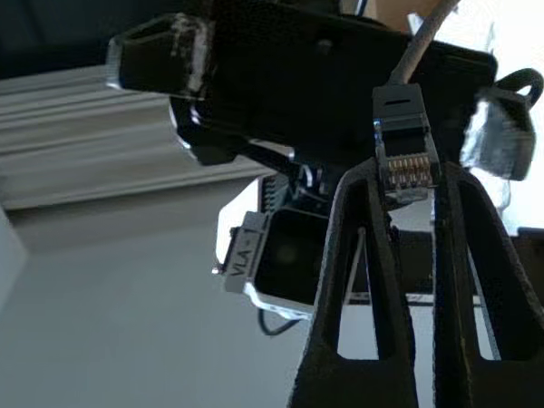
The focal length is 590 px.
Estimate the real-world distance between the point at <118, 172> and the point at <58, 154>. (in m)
0.30 m
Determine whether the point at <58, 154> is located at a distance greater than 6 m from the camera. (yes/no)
No
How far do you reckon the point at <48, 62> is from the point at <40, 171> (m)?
0.57 m
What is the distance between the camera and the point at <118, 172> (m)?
3.21 m
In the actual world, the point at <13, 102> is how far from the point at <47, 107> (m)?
0.16 m
